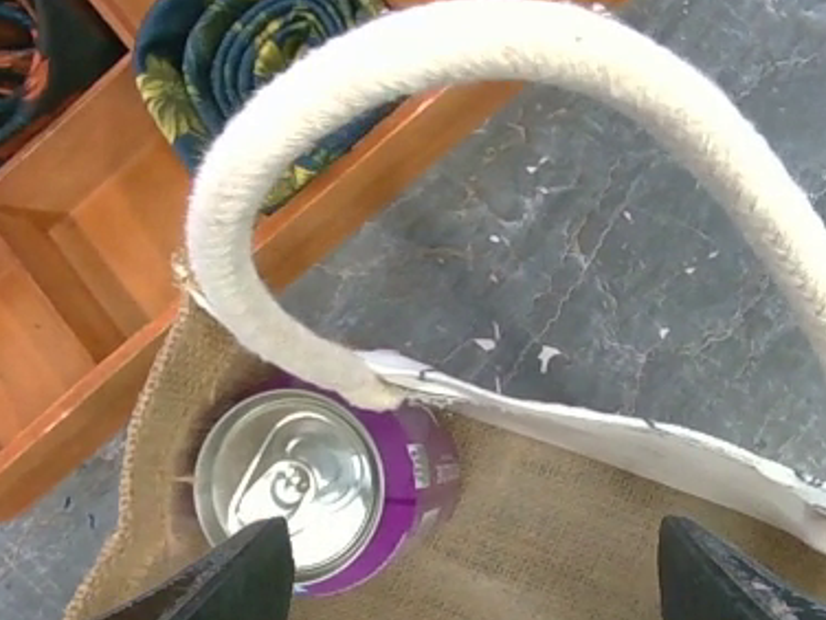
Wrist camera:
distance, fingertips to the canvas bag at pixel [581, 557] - 19cm
